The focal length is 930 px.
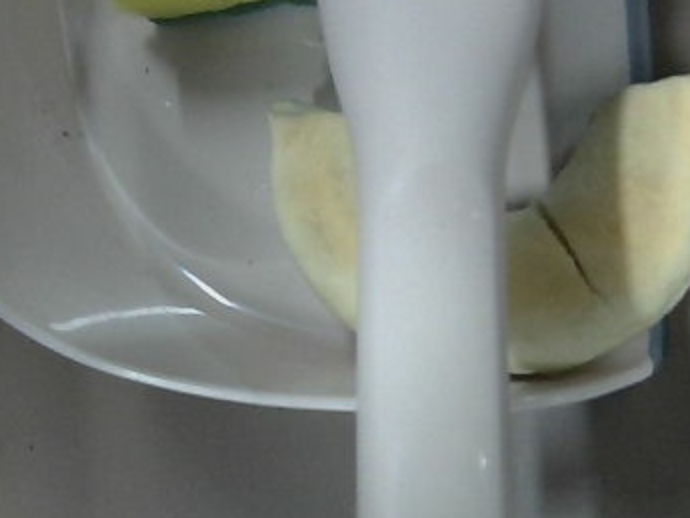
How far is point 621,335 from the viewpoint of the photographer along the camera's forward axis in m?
0.18

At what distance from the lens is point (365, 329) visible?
13.5 centimetres

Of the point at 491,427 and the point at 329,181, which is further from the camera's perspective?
the point at 329,181

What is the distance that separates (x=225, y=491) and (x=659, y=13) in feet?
0.54

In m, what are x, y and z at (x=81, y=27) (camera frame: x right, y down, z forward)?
(-0.074, -0.065, 0.266)

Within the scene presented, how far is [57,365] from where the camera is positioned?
0.930 ft

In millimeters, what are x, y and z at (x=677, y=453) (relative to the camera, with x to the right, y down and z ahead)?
(73, 43, 201)

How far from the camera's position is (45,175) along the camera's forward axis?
246 mm

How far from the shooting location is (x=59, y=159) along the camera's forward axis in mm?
253

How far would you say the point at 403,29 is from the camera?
0.13 m

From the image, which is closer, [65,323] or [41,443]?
[65,323]

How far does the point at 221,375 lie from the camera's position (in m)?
0.20

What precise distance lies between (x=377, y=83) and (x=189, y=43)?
5.36 inches

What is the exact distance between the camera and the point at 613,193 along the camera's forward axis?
179mm

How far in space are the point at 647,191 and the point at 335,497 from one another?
0.12 metres

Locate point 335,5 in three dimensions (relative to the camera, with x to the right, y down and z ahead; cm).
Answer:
(-0.1, -3.7, 14.0)

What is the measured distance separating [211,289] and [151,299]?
0.02 meters

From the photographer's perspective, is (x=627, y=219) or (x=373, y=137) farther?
(x=627, y=219)

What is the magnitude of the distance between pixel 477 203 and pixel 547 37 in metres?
0.10

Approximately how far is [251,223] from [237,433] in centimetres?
5.8

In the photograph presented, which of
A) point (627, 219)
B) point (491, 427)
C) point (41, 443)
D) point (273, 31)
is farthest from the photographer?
point (41, 443)

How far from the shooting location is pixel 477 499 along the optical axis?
0.13 meters

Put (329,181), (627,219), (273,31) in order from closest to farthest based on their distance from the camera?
(627,219)
(329,181)
(273,31)
